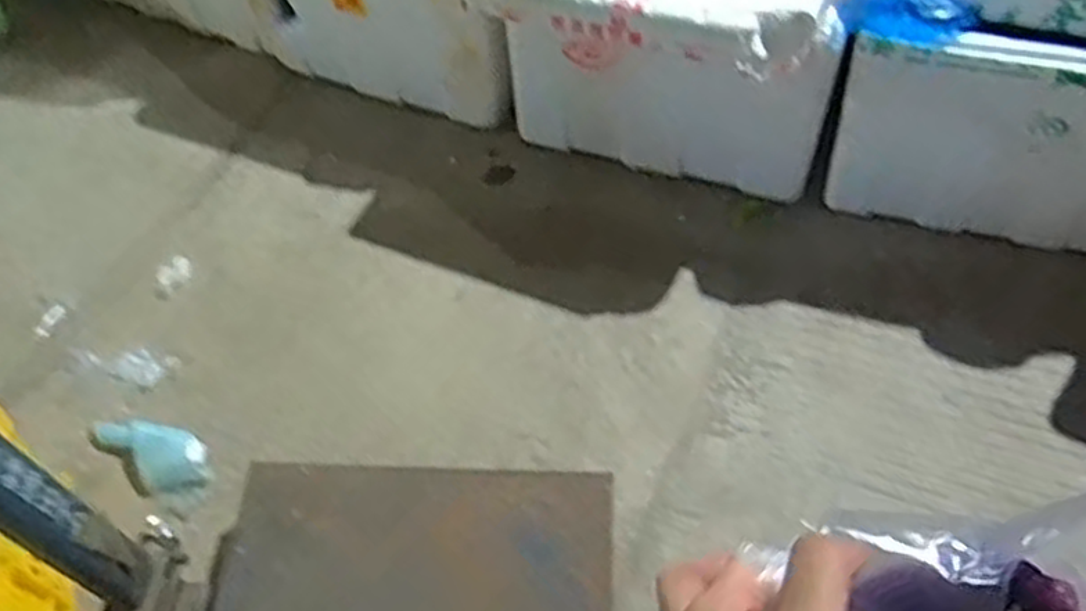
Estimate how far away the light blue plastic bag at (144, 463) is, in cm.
106.4
